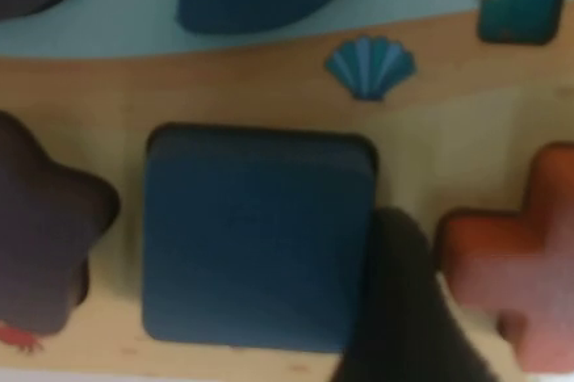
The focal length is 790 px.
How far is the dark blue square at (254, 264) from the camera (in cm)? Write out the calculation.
Real size ≈ 3.5 cm
Edge pixels: (249, 347), (264, 128)
Apparent size = √((264 − 249)² + (347 − 128)²) = 220 px
Depth = focal length × real size ÷ apparent size = 790 × 3.5 ÷ 220 = 12.6 cm
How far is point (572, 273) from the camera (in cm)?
11.6
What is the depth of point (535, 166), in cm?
11.6
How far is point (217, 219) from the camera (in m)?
0.115
